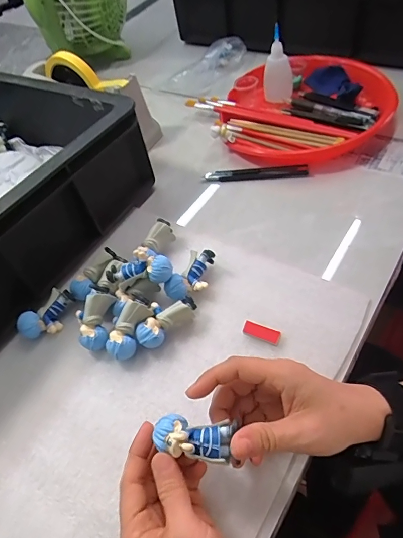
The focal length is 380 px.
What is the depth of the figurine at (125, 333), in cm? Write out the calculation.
Edge pixels: (141, 302), (114, 358)
Physical size ≈ 5.9 cm
Apparent size = sqrt((141 - 114)^2 + (358 - 302)^2) = 62 px
Depth = focal length * physical size / apparent size = 380 * 5.9 / 62 = 36.2 cm
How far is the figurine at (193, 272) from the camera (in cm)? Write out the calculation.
Edge pixels: (213, 252), (172, 301)
Physical size ≈ 6.7 cm
Apparent size = sqrt((213 - 172)^2 + (301 - 252)^2) = 64 px
Depth = focal length * physical size / apparent size = 380 * 6.7 / 64 = 39.8 cm
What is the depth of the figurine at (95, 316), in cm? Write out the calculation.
Edge pixels: (99, 289), (87, 349)
Physical size ≈ 5.9 cm
Apparent size = sqrt((99 - 87)^2 + (349 - 289)^2) = 61 px
Depth = focal length * physical size / apparent size = 380 * 5.9 / 61 = 36.8 cm
